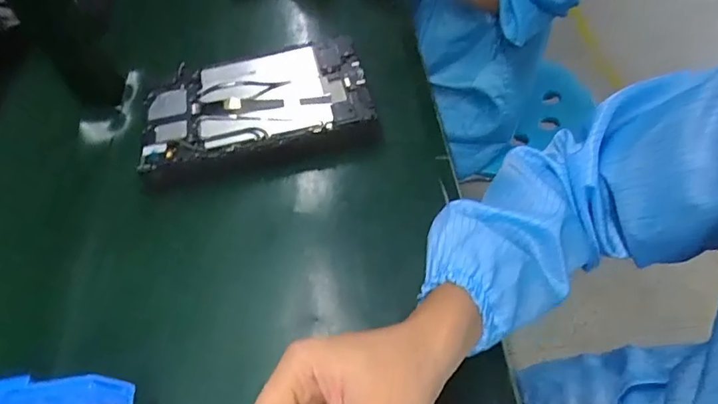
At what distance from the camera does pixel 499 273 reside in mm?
340

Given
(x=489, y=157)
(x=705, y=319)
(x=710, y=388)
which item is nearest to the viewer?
(x=710, y=388)

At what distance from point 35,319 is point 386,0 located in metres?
0.54

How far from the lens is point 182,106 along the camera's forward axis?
1.828 feet

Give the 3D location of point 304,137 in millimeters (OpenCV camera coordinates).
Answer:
(-54, -63, 513)

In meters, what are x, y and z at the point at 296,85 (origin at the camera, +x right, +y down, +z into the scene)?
(-0.067, -0.125, 0.562)

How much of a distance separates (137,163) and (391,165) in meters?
0.25

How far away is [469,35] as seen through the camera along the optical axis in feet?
2.42

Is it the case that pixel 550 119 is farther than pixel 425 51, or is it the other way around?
pixel 550 119

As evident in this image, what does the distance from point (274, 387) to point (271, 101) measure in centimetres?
34.6

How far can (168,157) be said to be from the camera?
517mm

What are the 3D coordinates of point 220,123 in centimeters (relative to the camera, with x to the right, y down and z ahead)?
(-14.3, -8.0, 53.8)

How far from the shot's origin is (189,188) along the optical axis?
1.641 ft

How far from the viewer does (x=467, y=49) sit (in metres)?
0.76

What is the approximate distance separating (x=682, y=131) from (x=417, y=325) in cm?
20.5

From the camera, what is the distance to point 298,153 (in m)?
0.51

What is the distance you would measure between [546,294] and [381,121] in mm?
237

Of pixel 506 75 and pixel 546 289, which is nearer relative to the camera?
pixel 546 289

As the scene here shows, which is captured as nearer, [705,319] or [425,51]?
[425,51]

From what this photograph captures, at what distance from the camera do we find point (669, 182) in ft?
1.08

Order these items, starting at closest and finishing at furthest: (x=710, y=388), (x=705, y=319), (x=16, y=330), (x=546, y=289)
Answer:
(x=710, y=388), (x=546, y=289), (x=16, y=330), (x=705, y=319)

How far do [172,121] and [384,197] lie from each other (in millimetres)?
239

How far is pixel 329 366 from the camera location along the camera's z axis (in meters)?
0.28
